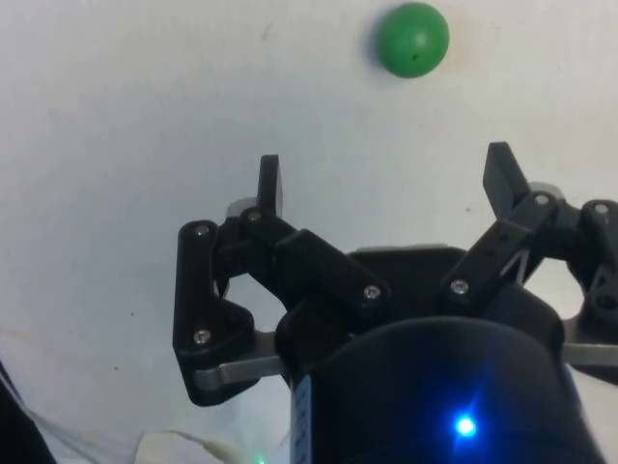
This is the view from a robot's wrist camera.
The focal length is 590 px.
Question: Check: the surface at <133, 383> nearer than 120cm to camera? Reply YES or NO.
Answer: YES.

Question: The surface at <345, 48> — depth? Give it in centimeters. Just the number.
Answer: 38.8

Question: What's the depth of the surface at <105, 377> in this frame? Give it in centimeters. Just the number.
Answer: 62.2

